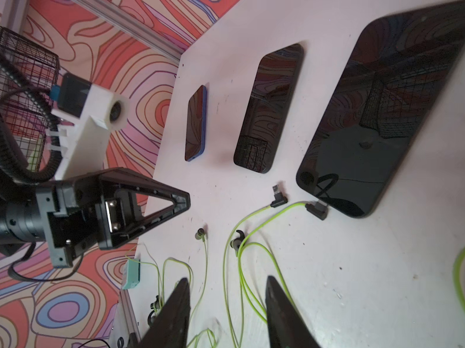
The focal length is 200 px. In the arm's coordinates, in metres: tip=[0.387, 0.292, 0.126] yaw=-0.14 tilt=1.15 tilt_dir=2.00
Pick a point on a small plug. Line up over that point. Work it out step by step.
Small plug: pixel (280, 200)
Going straight down, the gripper lands at: (335, 280)
Offset right in the picture ≈ -0.041 m
Offset up in the picture ≈ 0.072 m
Picture right, in the arm's axes = (cos(yaw), sin(yaw)) = (cos(-0.14), sin(-0.14)) = (0.990, -0.140)
Picture up, in the arm's axes = (-sin(yaw), cos(yaw)) = (0.140, 0.990)
Move = offset right × picture right + offset up × picture up = -0.041 × (0.990, -0.140) + 0.072 × (0.140, 0.990) = (-0.031, 0.077) m
Goal = tip + move = (0.387, 0.292) + (-0.031, 0.077) = (0.356, 0.369) m
Length of the move = √((-0.031)² + 0.077²) = 0.083 m
Lined up already (within 0.02 m)? 0.083 ≥ 0.02, so no
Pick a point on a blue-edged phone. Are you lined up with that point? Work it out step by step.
Blue-edged phone: pixel (198, 101)
Going straight down, the gripper lands at: (335, 280)
Offset right in the picture ≈ -0.220 m
Offset up in the picture ≈ 0.320 m
Picture right, in the arm's axes = (cos(yaw), sin(yaw)) = (cos(-0.14), sin(-0.14)) = (0.990, -0.140)
Picture up, in the arm's axes = (-sin(yaw), cos(yaw)) = (0.140, 0.990)
Move = offset right × picture right + offset up × picture up = -0.220 × (0.990, -0.140) + 0.320 × (0.140, 0.990) = (-0.173, 0.348) m
Goal = tip + move = (0.387, 0.292) + (-0.173, 0.348) = (0.214, 0.640) m
Length of the move = √((-0.173)² + 0.348²) = 0.389 m
Lined up (within 0.02 m)? 0.389 ≥ 0.02, so no
